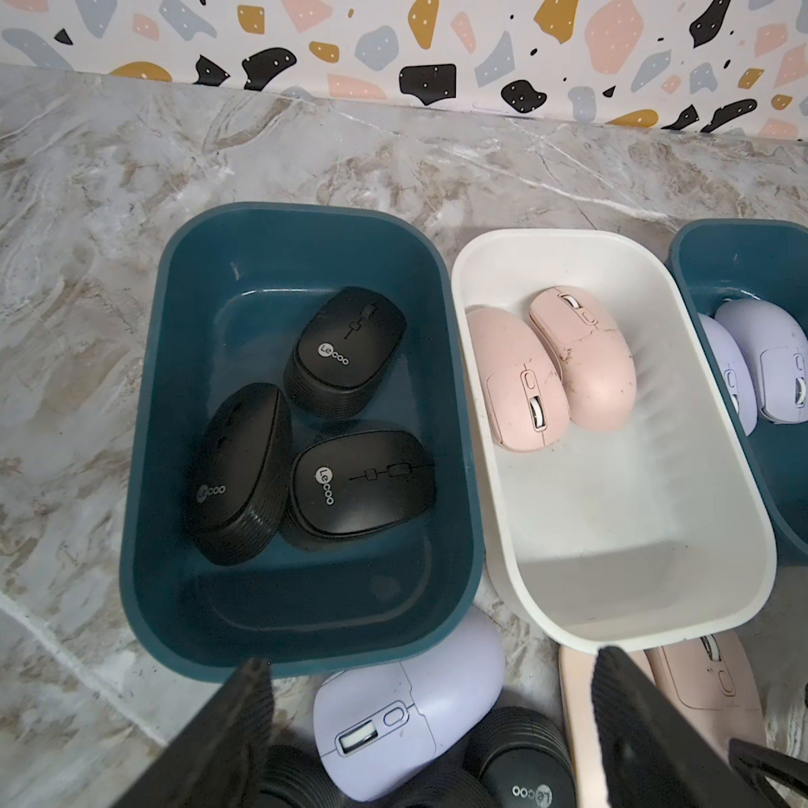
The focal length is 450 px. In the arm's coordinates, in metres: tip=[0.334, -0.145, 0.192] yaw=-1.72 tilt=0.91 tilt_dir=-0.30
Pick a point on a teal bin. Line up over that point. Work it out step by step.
Teal bin: pixel (367, 601)
Spot straight below the gripper: (376, 659)
Error right in the picture: about -0.001 m
Error up in the picture: about 0.026 m
Picture right, in the arm's axes = (cos(yaw), sin(yaw)) = (cos(-1.72), sin(-1.72)) = (-0.149, -0.989)
Picture up, in the arm's axes = (-sin(yaw), cos(yaw)) = (0.989, -0.149)
Move = error right * picture right + error up * picture up = -0.001 * (-0.149, -0.989) + 0.026 * (0.989, -0.149) = (0.026, -0.003) m
New position = tip + move = (0.334, -0.145) + (0.026, -0.003) = (0.360, -0.148) m
Distance to move = sqrt(0.026^2 + (-0.003)^2) = 0.026 m
Already lined up (within 0.02 m)? 0.026 >= 0.02, so no
